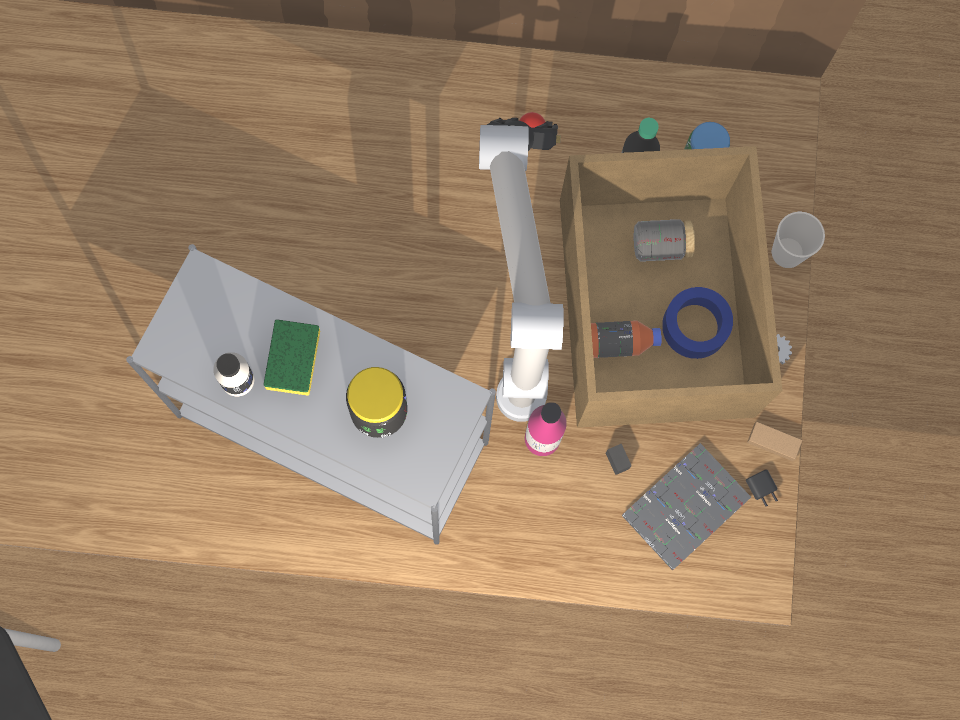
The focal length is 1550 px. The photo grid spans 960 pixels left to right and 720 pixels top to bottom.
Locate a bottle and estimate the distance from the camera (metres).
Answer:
[233,374], 2.075 metres

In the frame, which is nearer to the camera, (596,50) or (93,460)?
(93,460)

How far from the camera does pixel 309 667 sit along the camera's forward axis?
10.868 feet

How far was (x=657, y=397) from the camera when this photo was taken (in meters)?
2.375

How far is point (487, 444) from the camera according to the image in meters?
2.570

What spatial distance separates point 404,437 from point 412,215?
621 mm

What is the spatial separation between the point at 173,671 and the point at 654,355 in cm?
135.5

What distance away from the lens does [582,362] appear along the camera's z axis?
243.1 centimetres

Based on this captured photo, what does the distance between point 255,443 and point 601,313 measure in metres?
0.621

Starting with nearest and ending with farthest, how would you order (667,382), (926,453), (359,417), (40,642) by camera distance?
(359,417)
(667,382)
(40,642)
(926,453)

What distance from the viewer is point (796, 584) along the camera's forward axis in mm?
3373

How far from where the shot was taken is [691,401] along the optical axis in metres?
2.421

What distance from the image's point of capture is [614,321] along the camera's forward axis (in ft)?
8.612

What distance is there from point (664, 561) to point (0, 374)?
1.148 meters

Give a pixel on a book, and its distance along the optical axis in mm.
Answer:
(686, 506), 2543 mm

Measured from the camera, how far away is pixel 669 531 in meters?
2.533

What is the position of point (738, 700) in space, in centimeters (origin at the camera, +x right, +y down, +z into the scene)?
(55.4, 73.0, 331.5)

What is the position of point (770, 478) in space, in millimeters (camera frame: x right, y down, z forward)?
(480, 196, 2553)

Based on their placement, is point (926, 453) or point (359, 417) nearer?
point (359, 417)
